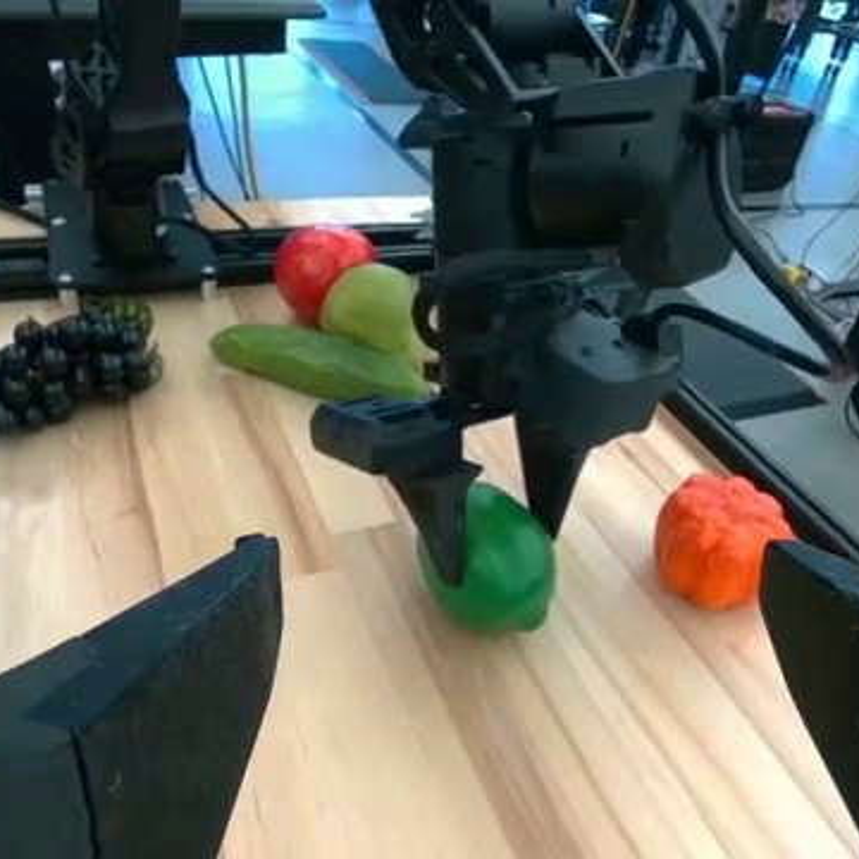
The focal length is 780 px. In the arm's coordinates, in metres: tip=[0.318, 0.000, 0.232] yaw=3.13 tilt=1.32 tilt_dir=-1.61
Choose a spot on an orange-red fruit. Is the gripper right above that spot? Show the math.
Orange-red fruit: at (714, 538)
Going straight down, the gripper lands: below the image
Gap right in the image ≈ 0.154 m
Gap up in the image ≈ 0.239 m
Image right, in the arm's axes = (cos(yaw), sin(yaw)) = (cos(3.13), sin(3.13)) = (-1.000, 0.012)
Image up, in the arm's axes = (-sin(yaw), cos(yaw)) = (-0.012, -1.000)
Move = gap right · image right + gap up · image up = 0.154 · (-1.000, 0.012) + 0.239 · (-0.012, -1.000) = (-0.157, -0.237) m
Goal = tip + move = (0.318, 0.000) + (-0.157, -0.237) = (0.161, -0.237) m
Length of the move = √((-0.157)² + (-0.237)²) = 0.284 m
Lined up (within 0.02 m)? 0.284 ≥ 0.02, so no
